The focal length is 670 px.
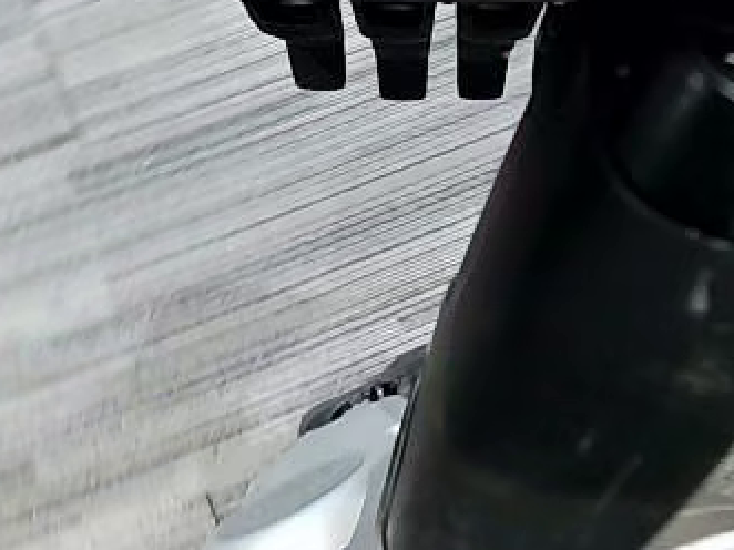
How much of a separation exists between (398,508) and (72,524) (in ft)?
1.937

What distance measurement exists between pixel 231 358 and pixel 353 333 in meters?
0.105

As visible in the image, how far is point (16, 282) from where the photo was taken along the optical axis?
0.628m

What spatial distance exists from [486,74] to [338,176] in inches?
17.99

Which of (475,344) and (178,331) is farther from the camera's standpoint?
(178,331)

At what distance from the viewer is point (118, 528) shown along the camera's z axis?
61.0cm

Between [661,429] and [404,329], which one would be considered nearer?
[661,429]

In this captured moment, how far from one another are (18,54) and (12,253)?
7.13 inches

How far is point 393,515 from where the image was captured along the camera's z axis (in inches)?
4.11

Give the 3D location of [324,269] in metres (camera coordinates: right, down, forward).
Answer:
(-0.036, -0.007, 0.602)

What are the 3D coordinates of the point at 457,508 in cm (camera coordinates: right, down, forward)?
(1.2, 2.9, 8.7)

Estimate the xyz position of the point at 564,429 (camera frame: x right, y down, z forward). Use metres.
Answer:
(0.020, 0.016, 0.070)

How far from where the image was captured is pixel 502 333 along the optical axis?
69 mm

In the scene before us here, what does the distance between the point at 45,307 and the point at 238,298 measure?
0.535ft

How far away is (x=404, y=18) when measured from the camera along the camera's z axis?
0.120m

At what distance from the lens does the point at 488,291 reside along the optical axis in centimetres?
7.0

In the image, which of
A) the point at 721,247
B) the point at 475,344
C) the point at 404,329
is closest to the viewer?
the point at 721,247

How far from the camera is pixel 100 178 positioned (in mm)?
625

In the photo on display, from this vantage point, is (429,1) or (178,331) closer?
(429,1)

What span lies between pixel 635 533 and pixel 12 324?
0.640 metres

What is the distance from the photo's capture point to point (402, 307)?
1.951 feet

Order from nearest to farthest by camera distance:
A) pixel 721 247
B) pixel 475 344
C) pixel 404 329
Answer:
pixel 721 247 → pixel 475 344 → pixel 404 329

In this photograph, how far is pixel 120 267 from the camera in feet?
2.033
